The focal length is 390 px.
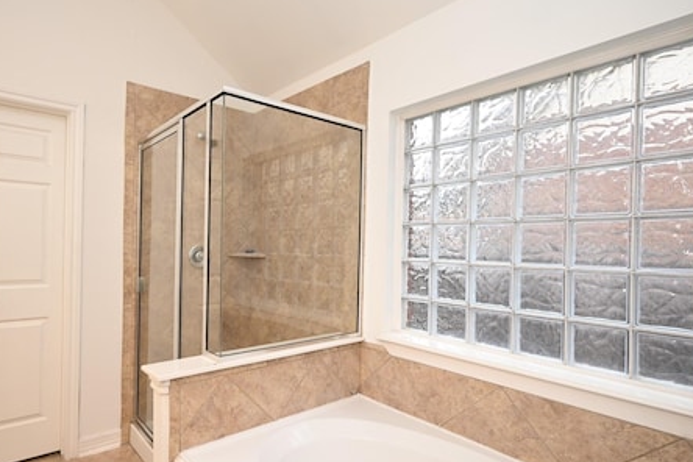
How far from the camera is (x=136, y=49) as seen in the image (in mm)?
2273

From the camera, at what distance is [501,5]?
1660 millimetres

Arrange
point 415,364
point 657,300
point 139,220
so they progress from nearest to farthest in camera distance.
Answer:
point 657,300, point 415,364, point 139,220

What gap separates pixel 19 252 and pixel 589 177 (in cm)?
267

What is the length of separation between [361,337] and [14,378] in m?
1.90

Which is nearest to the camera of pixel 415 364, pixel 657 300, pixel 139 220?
pixel 657 300

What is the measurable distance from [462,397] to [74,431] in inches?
81.1

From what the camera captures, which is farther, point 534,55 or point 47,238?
point 47,238

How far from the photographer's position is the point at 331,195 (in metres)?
2.16

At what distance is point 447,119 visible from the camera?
1.96 metres

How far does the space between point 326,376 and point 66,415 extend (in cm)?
151

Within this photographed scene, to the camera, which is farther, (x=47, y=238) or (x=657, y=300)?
(x=47, y=238)

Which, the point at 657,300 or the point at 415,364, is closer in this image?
the point at 657,300

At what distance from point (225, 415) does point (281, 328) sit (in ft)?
1.82

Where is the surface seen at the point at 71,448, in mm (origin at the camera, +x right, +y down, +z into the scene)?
(-1548, 1224, 1914)

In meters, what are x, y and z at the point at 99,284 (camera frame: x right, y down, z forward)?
(-1.45, 0.31, 2.06)

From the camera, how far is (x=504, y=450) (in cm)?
155

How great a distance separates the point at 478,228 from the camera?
183 centimetres

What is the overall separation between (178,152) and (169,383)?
3.92 ft

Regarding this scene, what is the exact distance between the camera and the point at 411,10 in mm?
1883

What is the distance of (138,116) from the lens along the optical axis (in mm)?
2257

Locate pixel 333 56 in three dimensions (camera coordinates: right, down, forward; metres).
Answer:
(-0.10, -0.97, 2.26)

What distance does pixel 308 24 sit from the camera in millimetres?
2135
